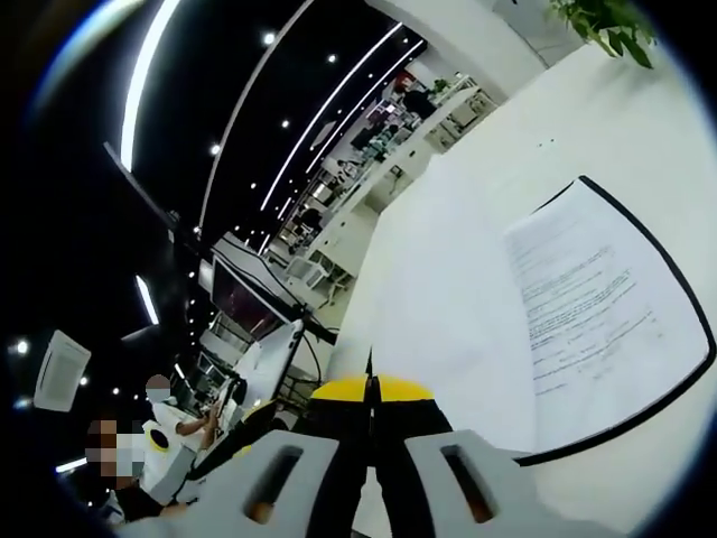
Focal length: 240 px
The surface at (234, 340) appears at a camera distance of 491.7 cm.
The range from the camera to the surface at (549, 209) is 25.6 cm.
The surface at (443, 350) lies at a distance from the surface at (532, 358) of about 13.6 cm.
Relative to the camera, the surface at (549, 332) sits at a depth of 17.6 cm.
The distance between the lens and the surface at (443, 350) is 29.9 cm.
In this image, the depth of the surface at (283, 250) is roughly 555.4 cm.
